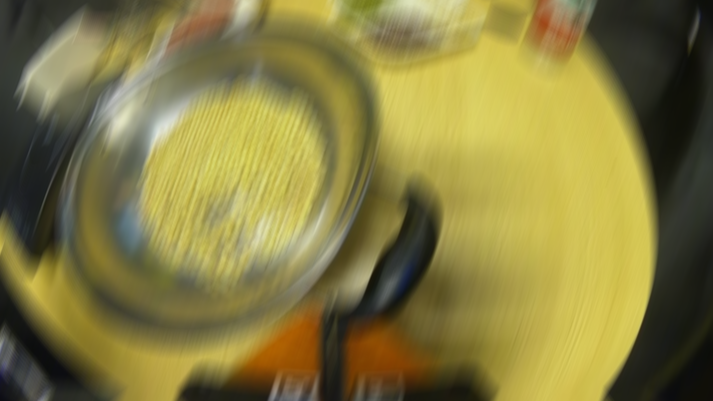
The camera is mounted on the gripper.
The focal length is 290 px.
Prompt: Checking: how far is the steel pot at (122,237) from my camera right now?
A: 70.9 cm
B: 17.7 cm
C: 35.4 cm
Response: B: 17.7 cm

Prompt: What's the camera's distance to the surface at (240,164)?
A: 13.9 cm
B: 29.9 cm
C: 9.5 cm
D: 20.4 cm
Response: D: 20.4 cm

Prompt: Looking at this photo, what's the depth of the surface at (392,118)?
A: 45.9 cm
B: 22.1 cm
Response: B: 22.1 cm

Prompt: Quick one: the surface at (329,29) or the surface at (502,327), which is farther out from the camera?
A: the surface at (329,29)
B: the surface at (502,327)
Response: A: the surface at (329,29)

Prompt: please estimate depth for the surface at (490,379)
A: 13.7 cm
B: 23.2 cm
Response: A: 13.7 cm

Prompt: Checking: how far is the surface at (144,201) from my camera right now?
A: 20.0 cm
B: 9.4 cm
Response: A: 20.0 cm

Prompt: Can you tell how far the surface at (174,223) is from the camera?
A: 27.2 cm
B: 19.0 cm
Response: B: 19.0 cm

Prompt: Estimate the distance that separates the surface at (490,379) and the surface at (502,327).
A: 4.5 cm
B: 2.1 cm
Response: A: 4.5 cm

